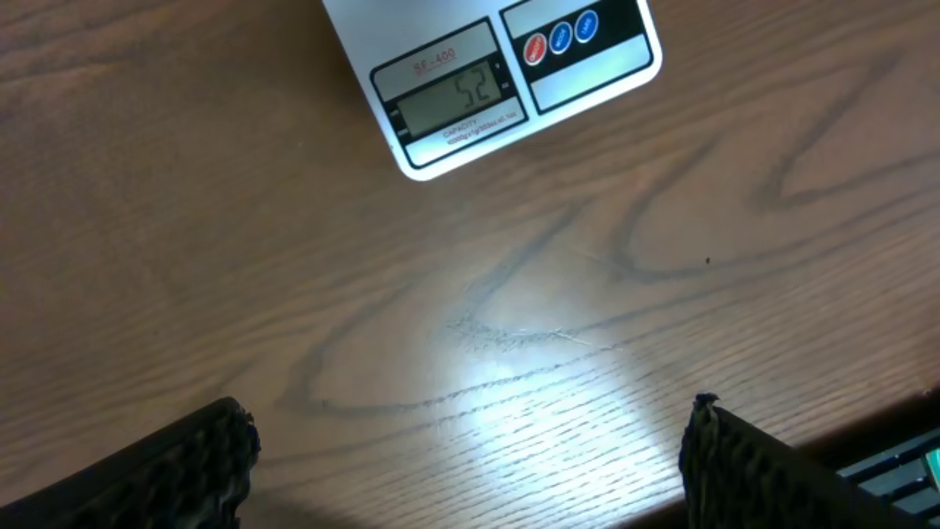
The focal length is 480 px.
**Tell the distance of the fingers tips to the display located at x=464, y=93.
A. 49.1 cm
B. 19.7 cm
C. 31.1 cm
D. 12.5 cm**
B.

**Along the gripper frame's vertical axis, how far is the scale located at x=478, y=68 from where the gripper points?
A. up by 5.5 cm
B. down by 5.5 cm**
A.

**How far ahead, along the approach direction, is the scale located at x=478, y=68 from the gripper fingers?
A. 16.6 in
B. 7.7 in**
B.

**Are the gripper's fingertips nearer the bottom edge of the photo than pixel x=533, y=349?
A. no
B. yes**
B.

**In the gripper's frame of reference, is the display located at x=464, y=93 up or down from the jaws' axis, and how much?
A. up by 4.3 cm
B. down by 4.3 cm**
A.

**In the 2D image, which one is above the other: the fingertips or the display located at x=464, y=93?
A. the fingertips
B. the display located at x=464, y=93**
B.

